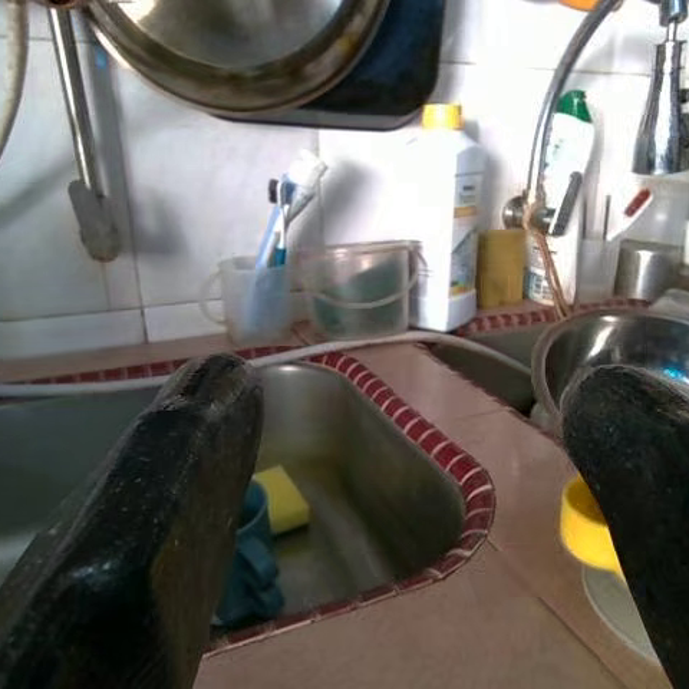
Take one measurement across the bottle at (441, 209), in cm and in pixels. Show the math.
Physical size ~ 22.6 cm
Edge pixels: (434, 329), (449, 105)
Size in pixels = sqrt((449 - 434)**2 + (329 - 105)**2) = 225 px
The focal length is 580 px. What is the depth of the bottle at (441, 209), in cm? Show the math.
Depth = focal length * physical size / size in pixels = 580 * 22.6 / 225 = 58.3 cm
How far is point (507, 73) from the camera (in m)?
0.664
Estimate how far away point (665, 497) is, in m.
0.073
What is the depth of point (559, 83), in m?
0.642
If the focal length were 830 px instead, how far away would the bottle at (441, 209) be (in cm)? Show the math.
Depth = focal length * physical size / size in pixels = 830 * 22.6 / 225 = 83.4 cm
